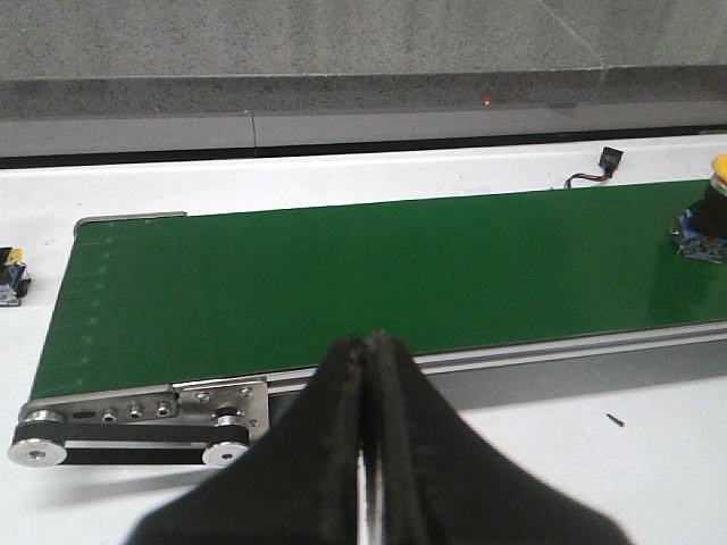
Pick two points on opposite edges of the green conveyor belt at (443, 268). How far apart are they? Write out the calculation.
Actual size ≈ 43.1 cm
Edges: (54, 312), (671, 243)
Apparent size = √((671 - 54)² + (312 - 243)²) = 621 px
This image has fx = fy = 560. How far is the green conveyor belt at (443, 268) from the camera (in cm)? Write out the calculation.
Distance = focal length · actual size / apparent size = 560 · 43.1 / 621 = 38.9 cm
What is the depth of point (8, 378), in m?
0.388
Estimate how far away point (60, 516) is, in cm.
32.4
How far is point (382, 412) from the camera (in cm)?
8.4
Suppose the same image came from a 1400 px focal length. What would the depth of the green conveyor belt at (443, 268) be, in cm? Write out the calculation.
Distance = focal length · actual size / apparent size = 1400 · 43.1 / 621 = 97.2 cm
